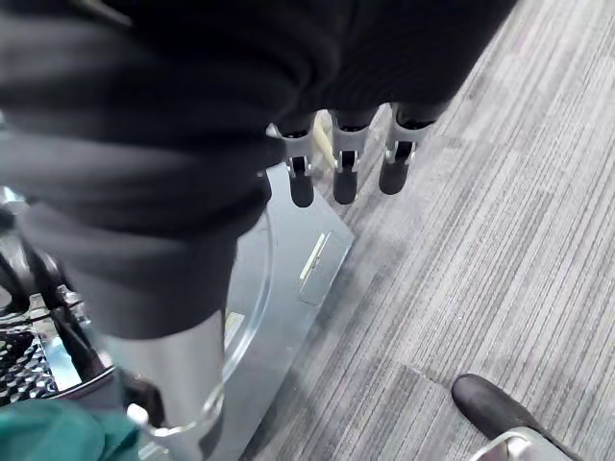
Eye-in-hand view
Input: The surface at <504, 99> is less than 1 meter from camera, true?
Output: yes
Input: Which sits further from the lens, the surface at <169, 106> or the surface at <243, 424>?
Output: surface at <243, 424>
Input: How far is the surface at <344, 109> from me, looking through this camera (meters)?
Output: 0.091
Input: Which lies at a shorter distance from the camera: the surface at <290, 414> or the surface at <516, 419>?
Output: surface at <516, 419>
